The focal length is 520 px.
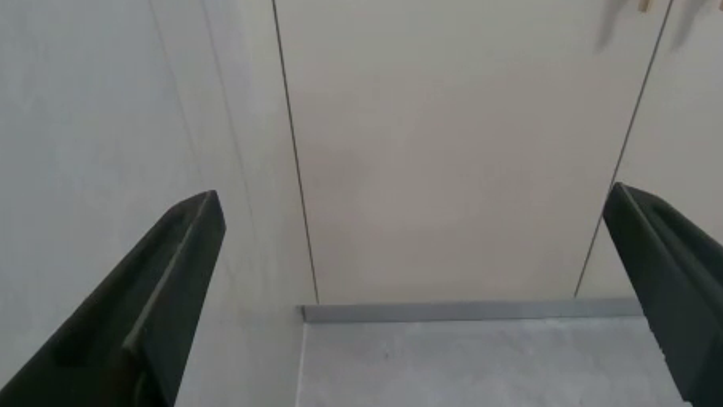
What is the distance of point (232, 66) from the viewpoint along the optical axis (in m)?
0.431

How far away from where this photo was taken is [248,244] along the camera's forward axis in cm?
48.7

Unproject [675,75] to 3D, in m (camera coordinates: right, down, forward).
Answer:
(0.342, -0.139, 0.556)

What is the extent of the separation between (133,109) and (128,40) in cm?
3.3

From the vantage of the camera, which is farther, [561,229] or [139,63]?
[561,229]

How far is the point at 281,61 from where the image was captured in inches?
21.57

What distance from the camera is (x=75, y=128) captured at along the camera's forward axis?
0.721ft

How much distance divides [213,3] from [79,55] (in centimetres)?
18.6

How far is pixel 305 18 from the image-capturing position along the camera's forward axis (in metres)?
0.518

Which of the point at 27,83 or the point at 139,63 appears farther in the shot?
the point at 139,63

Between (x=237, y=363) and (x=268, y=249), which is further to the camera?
(x=268, y=249)

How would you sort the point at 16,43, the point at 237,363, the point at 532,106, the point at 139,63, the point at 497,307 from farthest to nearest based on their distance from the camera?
the point at 497,307, the point at 532,106, the point at 237,363, the point at 139,63, the point at 16,43

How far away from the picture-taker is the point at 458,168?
0.629 meters

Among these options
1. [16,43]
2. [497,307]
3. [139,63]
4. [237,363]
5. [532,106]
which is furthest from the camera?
[497,307]

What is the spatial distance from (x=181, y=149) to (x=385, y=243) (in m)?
0.411

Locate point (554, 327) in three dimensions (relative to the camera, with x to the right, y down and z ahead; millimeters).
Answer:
(330, 213, 865)

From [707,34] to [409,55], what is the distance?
0.310 meters

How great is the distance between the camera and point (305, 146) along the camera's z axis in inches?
23.90

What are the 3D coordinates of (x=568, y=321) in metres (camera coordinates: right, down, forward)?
(0.356, 0.203, 0.870)

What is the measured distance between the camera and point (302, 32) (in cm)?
52.8

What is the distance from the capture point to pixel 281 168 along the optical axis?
0.623m

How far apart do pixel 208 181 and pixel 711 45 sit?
52.5 centimetres

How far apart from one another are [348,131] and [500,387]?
480 mm
